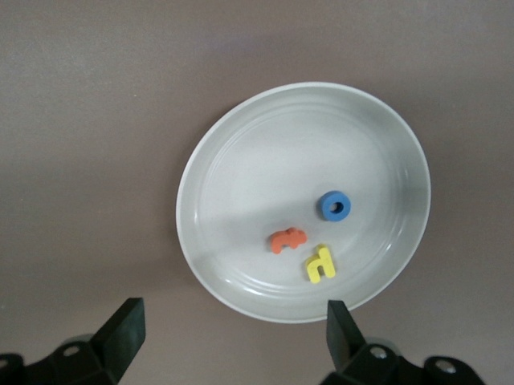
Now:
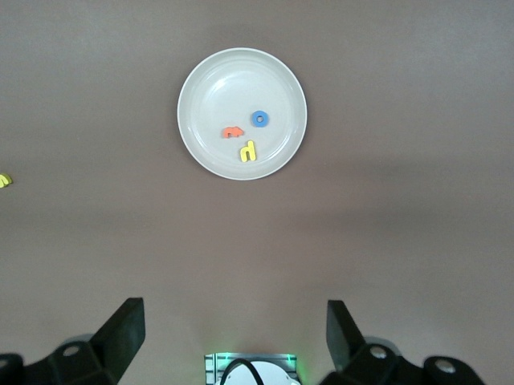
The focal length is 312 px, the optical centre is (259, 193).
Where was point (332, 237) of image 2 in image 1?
[472, 357]
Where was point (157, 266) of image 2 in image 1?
out of view
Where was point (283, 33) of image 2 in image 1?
[360, 35]
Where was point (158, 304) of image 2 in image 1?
out of view
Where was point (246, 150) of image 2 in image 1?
[318, 264]
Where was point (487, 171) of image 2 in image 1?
out of view
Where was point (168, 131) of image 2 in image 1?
[166, 259]
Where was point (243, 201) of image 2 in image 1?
[320, 339]
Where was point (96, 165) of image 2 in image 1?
[49, 339]
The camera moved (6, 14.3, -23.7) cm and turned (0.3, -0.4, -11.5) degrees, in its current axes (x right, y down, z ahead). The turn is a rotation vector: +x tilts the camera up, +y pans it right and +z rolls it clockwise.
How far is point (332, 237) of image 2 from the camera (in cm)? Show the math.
In image 1: (472, 357)
Lens distortion: small
Corrected for the turn = (472, 357) rotated by (-0.3, 0.4, 11.5) degrees = (438, 400)
Disparity in y = 400 - 237 = 163 px
Pixels from centre = 400 - 193 = 207 px
Depth = (focal length * move down - pixels from centre * move ahead) / disparity = (312 * 14.3 - 207 * (-23.7)) / 163 = (4461.6 - (-4905.9)) / 163 = 9367.5 / 163 = 57.5 cm
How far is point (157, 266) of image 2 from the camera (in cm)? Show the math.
In image 1: out of view, so can't triangulate
Estimated depth ~ 58.5 cm
